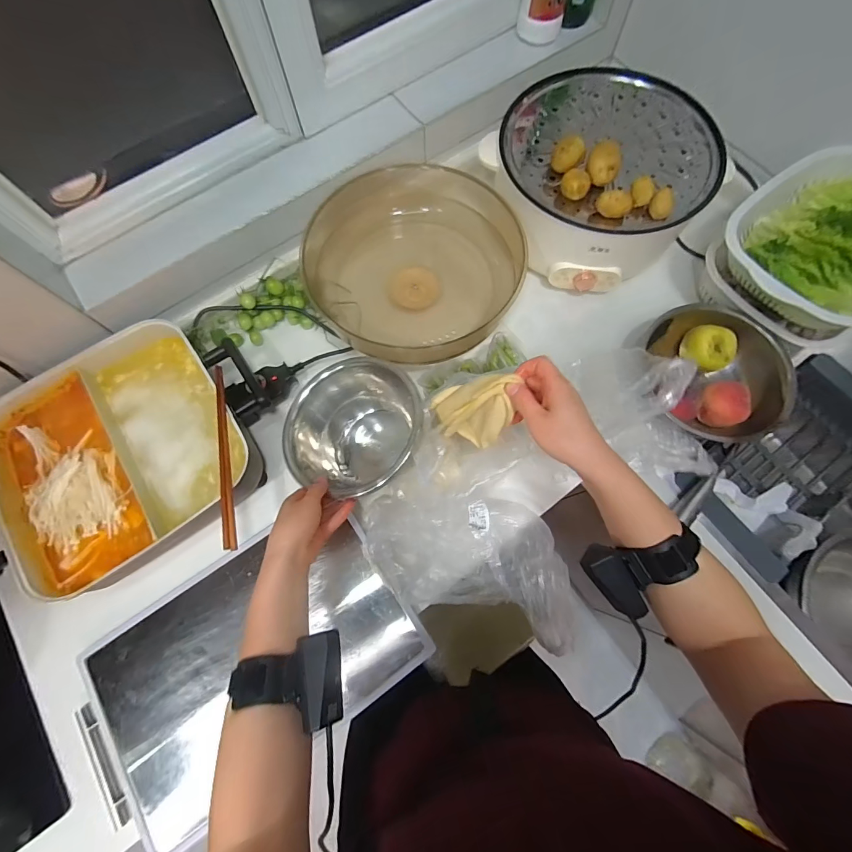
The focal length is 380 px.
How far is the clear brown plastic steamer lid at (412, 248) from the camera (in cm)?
65.3
